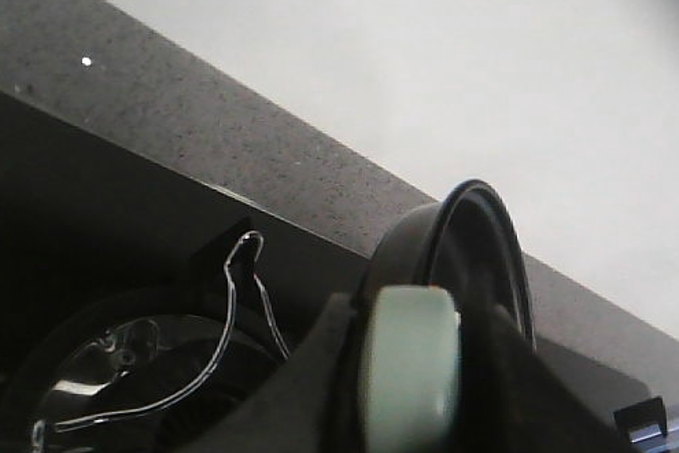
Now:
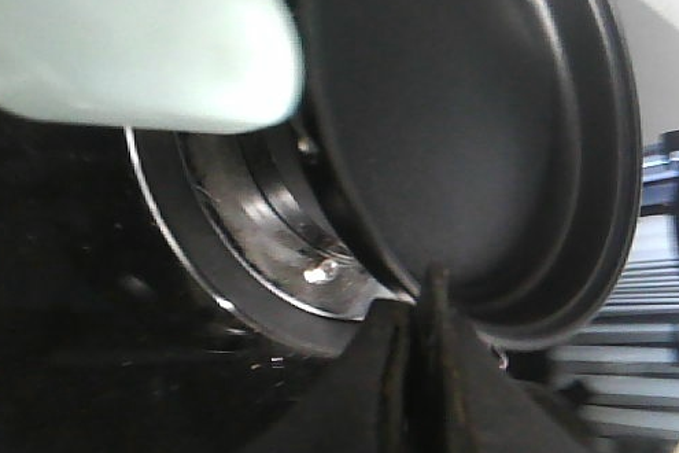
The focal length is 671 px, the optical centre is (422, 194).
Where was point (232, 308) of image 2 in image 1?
out of view
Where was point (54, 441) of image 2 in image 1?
out of view
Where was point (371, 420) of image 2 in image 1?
on the gripper
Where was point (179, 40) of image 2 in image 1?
out of view
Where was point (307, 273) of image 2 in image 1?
out of view
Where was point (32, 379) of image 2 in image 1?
out of view
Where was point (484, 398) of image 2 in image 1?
on the gripper
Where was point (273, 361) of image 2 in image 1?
out of view
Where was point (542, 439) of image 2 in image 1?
on the gripper
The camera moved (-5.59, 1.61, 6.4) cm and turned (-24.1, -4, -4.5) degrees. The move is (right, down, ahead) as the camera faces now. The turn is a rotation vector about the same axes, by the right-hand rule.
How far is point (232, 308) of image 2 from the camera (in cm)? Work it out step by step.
Match in image 1: out of view, so can't triangulate
Depth ~ 22.0 cm
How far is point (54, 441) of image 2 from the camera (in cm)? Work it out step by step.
Match in image 1: out of view, so can't triangulate
Depth ~ 18.2 cm
